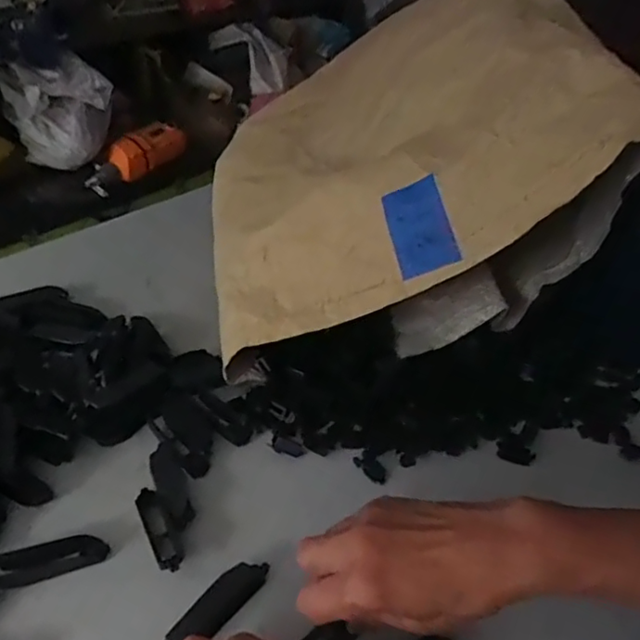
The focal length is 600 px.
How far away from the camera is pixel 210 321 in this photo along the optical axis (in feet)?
2.03

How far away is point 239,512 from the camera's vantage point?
445 millimetres

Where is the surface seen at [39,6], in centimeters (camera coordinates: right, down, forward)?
(-72.0, -80.6, 151.5)

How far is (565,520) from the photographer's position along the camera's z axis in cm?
32.5

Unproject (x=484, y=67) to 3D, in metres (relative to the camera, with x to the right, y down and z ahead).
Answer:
(0.162, -0.249, 0.583)

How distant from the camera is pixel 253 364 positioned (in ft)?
1.76

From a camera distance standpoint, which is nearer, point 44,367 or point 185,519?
point 185,519

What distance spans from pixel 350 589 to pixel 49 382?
333 mm

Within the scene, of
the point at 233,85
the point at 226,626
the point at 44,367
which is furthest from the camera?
the point at 233,85

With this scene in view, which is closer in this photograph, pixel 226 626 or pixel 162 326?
pixel 226 626

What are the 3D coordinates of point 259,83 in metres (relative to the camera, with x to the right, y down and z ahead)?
(-0.217, -0.844, 2.116)

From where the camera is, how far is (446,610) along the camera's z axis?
1.003ft

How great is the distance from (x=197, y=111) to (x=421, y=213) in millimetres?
1799

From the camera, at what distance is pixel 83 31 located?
6.119 feet

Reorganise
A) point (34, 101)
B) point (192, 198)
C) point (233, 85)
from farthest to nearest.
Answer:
1. point (233, 85)
2. point (34, 101)
3. point (192, 198)

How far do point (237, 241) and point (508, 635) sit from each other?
0.41 meters

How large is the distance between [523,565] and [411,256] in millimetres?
265

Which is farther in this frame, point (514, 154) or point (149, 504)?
point (514, 154)

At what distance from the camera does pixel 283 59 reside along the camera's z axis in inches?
85.28

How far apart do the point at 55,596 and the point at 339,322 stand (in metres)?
0.28

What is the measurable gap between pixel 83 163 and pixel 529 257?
60.96 inches

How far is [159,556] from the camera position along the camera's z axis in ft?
1.32

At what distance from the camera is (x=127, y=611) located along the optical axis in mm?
381
